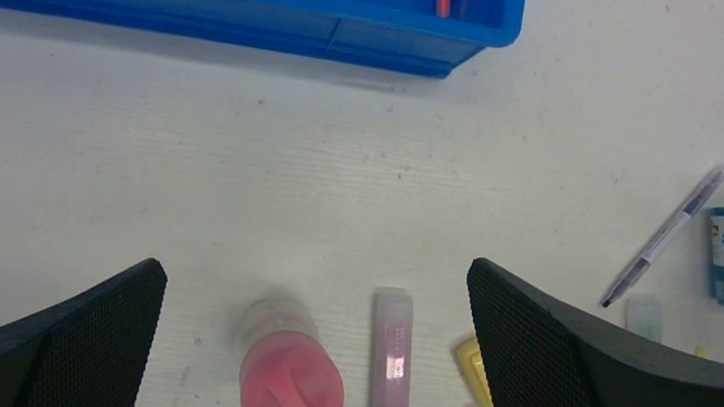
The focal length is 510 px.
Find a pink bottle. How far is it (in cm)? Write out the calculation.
Location: (293, 393)
Edge pixels: (239, 378), (339, 372)
Apparent size = √((339 − 239)² + (378 − 372)²) = 100 px
Physical size ≈ 4.0 cm
Depth = focal length × physical size ÷ apparent size = 510 × 4.0 ÷ 100 = 20.4 cm
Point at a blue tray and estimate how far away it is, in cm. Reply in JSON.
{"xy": [239, 18], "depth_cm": 28.0}
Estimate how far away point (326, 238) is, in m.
0.33
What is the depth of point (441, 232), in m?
0.34
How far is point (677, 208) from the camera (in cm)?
37.1
